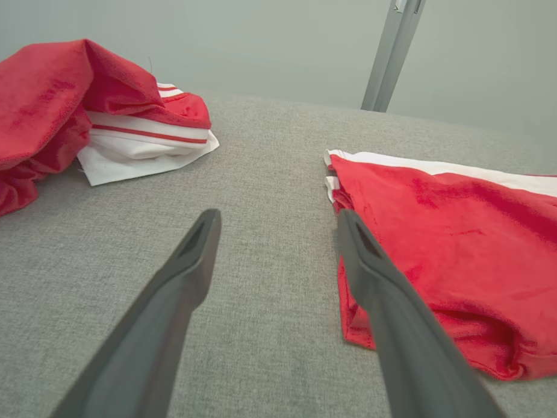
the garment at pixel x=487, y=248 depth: 21.1 cm
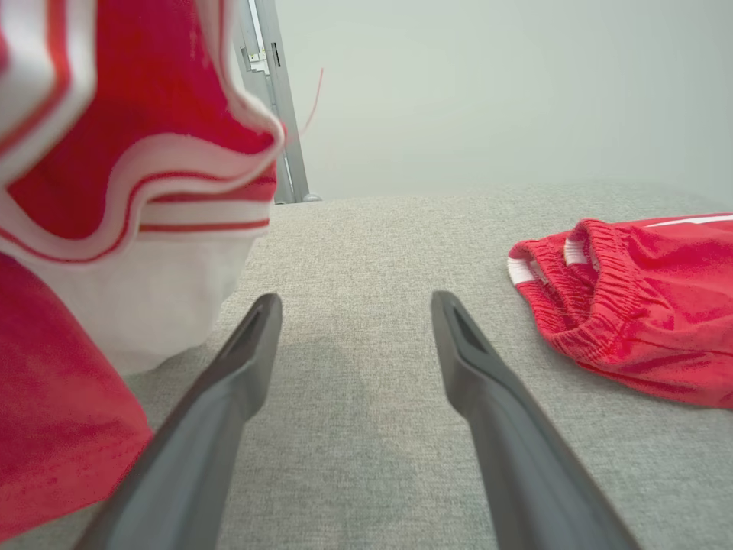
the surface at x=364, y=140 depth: 62.2 cm
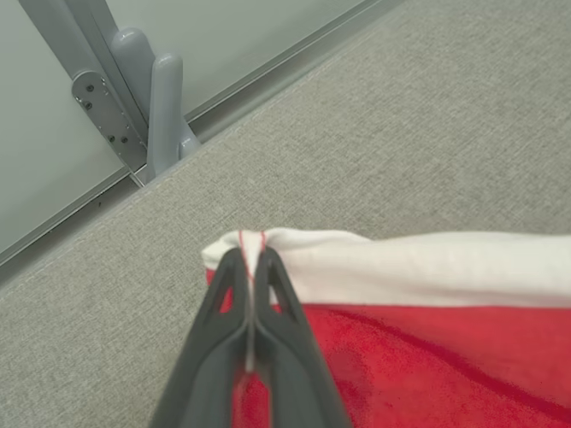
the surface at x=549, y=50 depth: 21.5 cm
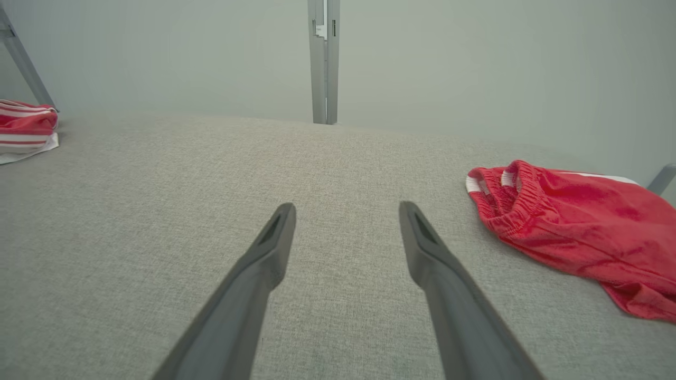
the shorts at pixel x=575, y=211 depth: 22.5 cm
